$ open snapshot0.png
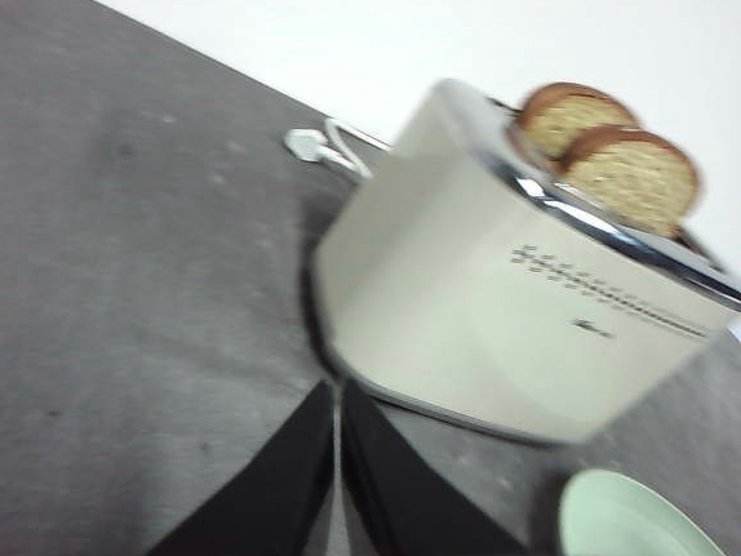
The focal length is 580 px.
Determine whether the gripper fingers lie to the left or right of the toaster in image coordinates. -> left
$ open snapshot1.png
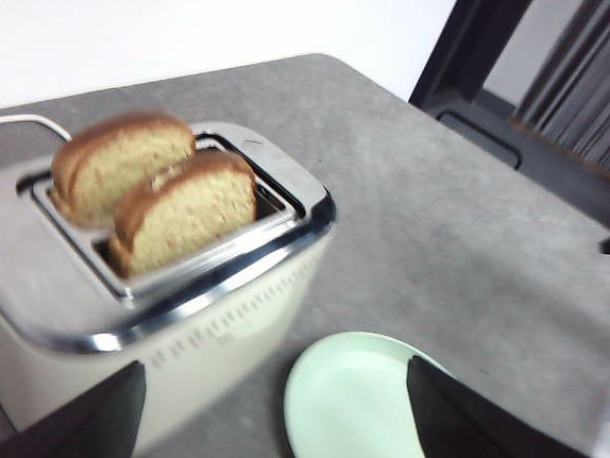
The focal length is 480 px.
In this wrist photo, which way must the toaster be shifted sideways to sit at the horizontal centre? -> right
